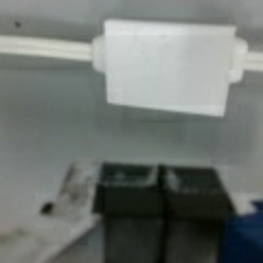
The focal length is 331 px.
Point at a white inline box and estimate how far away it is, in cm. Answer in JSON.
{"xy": [165, 69], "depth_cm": 11.5}
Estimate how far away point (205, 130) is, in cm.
15.4
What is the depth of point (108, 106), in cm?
15.1
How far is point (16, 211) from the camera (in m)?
0.180
